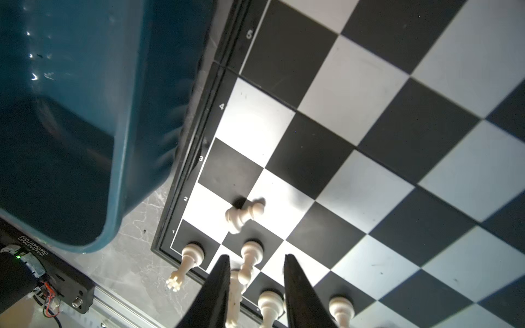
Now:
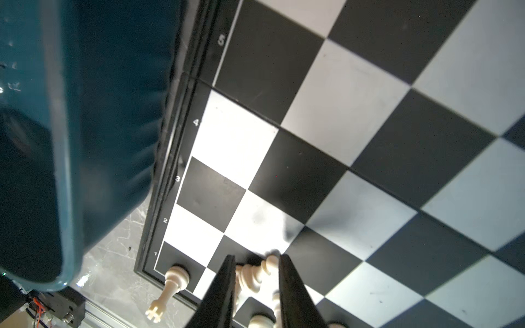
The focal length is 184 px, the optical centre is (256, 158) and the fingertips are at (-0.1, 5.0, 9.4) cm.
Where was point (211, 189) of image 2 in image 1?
[231, 168]
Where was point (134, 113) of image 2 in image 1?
[170, 96]
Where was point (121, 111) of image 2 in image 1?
[162, 92]
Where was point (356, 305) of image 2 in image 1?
[359, 277]
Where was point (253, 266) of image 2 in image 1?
[265, 242]
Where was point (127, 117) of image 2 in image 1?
[165, 98]
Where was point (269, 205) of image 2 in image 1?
[283, 182]
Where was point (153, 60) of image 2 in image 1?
[189, 51]
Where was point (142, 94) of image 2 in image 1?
[176, 80]
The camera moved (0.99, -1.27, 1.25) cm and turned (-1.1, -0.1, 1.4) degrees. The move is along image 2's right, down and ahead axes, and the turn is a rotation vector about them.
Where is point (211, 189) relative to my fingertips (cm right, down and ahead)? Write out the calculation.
Match in image 1: (231, 168)
Lens distortion: small
Corrected for the turn = (231, 168) rotated by (1.1, 0.1, -1.4) degrees = (232, 165)
Disparity in y = 165 - 189 = -24 px
Pixels from centre = 165 - 158 = 7 px
Depth = (focal length × move down - pixels from centre × move ahead) / disparity = (184 × (-1.27) - 7 × 1.25) / (-24) = (-233.68 - 8.75) / (-24) = -242.43 / (-24) = 10.1 cm
Right of the camera = (x - centre x) × depth / focal length = (211 - 256) × 10.1 / 184 = -2.5 cm
Down from the camera = (y - centre y) × depth / focal length = (189 - 158) × 10.1 / 184 = 1.7 cm
Offset = (right, down, depth) - fingertips = (-2.5, 1.7, 10.1) - (-0.1, 5.0, 9.4) = (-2.4, -3.3, 0.7) cm
Would closing now pinch that exact spot? no
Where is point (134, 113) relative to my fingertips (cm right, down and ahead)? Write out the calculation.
Match in image 1: (170, 96)
Lens distortion: small
Corrected for the turn = (170, 96) rotated by (1.1, 0.1, -1.4) degrees = (168, 94)
Disparity in x = 168 - 134 = 34 px
Pixels from centre = 168 - 256 = -88 px
Depth = (focal length × move right - pixels from centre × move ahead) / disparity = (184 × 0.99 - (-88) × 1.25) / 34 = (182.16 - (-110)) / 34 = 292.16 / 34 = 8.6 cm
Right of the camera = (x - centre x) × depth / focal length = (134 - 256) × 8.6 / 184 = -5.7 cm
Down from the camera = (y - centre y) × depth / focal length = (113 - 158) × 8.6 / 184 = -2.1 cm
Offset = (right, down, depth) - fingertips = (-5.7, -2.1, 8.6) - (-0.1, 5.0, 9.4) = (-5.6, -7.1, -0.8) cm
Would closing now pinch that exact spot? no
